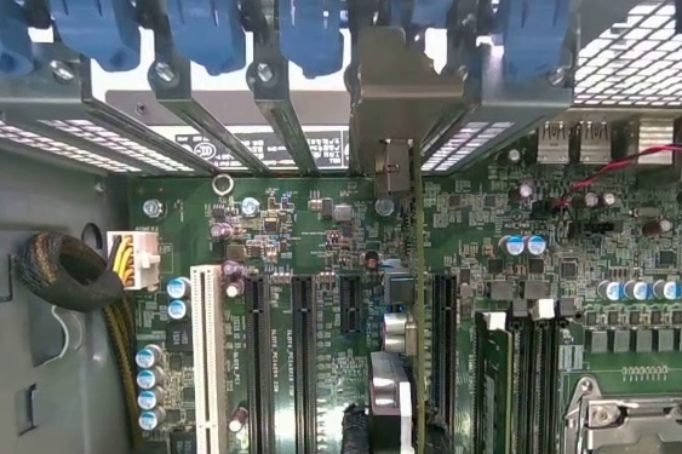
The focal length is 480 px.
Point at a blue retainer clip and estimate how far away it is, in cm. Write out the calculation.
Position in the image: (309, 27)
Opposite edges: (278, 31), (339, 30)
Size in pixels = √((339 − 278)² + (31 − 30)²) = 61 px
True size ≈ 1.1 cm
Distance from the camera = focal length × true size ÷ size in pixels = 480 × 1.1 ÷ 61 = 8.7 cm
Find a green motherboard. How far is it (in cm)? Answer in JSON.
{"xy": [297, 227], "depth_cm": 20.8}
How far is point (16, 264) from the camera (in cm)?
14.4
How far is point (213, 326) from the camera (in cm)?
19.7
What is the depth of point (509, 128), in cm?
12.2
